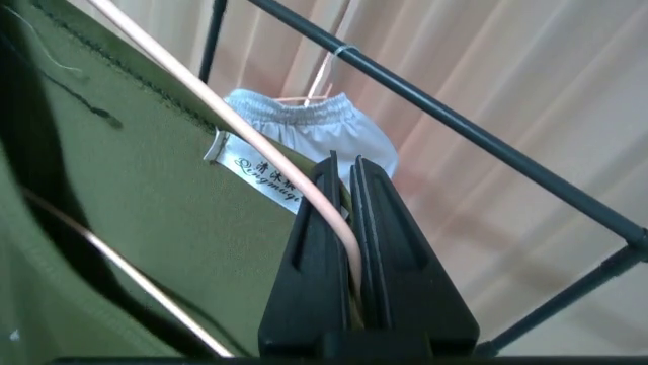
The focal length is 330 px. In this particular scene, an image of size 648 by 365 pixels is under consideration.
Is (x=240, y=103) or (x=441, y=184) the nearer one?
(x=240, y=103)

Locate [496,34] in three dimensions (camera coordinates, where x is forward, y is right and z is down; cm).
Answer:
(61.0, 32.4, -27.9)

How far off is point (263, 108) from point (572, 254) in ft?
2.405

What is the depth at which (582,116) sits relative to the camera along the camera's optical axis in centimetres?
60.4

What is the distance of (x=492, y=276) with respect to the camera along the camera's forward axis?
32.31 inches

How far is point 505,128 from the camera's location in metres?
0.672

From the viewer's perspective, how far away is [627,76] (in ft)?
1.818

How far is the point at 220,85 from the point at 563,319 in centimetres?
109.5

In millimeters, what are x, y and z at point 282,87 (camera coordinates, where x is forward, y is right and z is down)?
(831, -105, -243)

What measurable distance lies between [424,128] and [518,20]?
0.850 feet

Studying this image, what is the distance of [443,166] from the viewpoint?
0.754m

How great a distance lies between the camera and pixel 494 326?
34.85 inches

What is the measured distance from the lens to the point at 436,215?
2.669 ft

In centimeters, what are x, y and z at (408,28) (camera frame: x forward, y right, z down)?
(66.7, 17.2, -31.6)

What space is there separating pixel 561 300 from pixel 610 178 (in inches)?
14.25

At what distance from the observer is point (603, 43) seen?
0.550 meters

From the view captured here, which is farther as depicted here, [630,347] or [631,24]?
[630,347]

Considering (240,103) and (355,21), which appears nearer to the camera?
(240,103)

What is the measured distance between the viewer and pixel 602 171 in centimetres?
62.9

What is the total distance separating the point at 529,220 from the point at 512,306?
0.258m

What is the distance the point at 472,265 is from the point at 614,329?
0.342 metres
